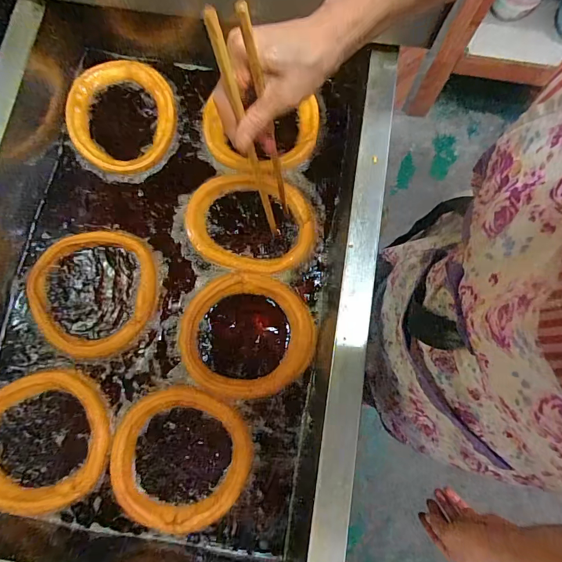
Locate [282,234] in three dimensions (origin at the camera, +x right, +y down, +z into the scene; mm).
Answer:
(2, -75, 601)

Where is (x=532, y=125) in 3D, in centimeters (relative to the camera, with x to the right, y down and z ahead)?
(13.7, -8.4, 20.4)

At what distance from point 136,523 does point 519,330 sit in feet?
1.840

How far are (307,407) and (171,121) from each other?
51.3 centimetres

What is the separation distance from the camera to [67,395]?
21.81 inches

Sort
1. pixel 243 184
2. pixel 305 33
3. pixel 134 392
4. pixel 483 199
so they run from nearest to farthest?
pixel 483 199 → pixel 305 33 → pixel 134 392 → pixel 243 184

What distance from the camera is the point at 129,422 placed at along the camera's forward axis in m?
0.535

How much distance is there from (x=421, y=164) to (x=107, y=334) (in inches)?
49.99

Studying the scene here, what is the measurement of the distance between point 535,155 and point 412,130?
1428 mm

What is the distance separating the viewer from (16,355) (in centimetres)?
56.9

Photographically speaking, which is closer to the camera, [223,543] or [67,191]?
[223,543]

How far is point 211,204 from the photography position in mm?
610

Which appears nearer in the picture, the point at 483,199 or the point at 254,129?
the point at 483,199

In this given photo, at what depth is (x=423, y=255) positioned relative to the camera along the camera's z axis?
398mm

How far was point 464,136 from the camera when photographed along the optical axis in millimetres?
1457

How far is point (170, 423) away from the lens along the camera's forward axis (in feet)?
1.773

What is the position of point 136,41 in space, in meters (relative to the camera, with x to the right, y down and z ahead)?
(-0.255, -0.422, 0.660)

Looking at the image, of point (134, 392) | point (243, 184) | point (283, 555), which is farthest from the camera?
point (243, 184)

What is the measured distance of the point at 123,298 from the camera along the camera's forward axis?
584 mm

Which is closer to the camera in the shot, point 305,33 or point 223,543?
point 305,33

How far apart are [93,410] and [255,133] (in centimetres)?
46.8

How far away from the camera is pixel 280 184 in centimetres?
61.3

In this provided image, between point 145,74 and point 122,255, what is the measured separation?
32.1 cm
